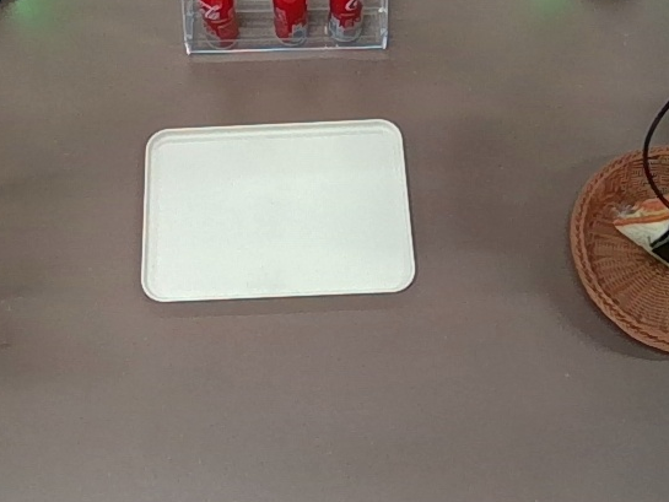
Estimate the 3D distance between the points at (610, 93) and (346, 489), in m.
0.684
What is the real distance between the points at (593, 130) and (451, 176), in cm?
21.9
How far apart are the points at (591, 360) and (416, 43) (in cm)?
52.6
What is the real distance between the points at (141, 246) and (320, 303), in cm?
26.5
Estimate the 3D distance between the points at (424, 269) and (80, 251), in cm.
47.9
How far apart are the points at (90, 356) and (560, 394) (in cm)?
61.5
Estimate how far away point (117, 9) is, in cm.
129.8
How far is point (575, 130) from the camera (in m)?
1.174
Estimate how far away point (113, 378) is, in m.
1.064
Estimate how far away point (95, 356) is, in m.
1.081
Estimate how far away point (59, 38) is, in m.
1.281
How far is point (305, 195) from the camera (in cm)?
115.2
